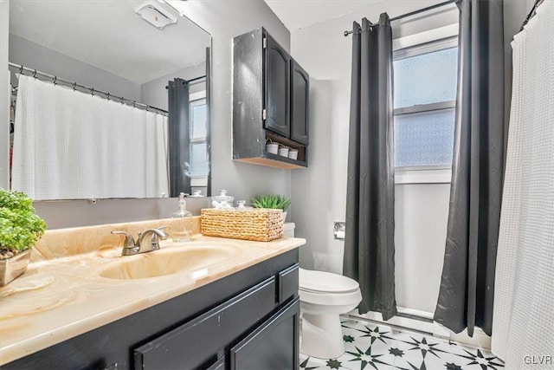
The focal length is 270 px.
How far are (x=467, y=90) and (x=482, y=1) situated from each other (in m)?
0.56

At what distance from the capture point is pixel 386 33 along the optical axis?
1892 millimetres

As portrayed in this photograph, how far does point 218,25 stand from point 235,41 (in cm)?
13

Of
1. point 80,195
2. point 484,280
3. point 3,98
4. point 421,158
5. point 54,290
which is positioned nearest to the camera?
point 54,290

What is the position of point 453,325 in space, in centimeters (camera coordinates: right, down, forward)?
(108, 86, 163)

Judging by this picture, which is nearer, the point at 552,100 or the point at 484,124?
the point at 552,100

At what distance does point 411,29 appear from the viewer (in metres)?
1.93

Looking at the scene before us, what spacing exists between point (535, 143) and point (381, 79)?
98 cm

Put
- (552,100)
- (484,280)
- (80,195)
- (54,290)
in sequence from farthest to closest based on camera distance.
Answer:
1. (484,280)
2. (552,100)
3. (80,195)
4. (54,290)

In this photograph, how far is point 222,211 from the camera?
129 cm

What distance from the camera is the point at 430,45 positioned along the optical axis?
1.90m

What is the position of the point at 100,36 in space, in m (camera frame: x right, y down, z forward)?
(-0.68, -0.57, 1.02)

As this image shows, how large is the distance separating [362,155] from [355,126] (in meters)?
0.23

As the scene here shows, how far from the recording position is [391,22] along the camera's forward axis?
6.55 feet

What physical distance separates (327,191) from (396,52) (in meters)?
1.17

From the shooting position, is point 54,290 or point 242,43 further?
point 242,43

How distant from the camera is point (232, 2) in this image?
1709 millimetres

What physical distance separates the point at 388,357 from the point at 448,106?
5.52ft

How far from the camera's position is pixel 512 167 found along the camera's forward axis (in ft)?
4.66

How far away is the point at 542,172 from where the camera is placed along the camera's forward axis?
3.74 ft

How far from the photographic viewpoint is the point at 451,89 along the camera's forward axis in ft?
6.09

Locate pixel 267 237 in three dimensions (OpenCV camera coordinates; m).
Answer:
(-0.04, 0.23, 1.15)

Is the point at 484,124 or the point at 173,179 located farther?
the point at 484,124
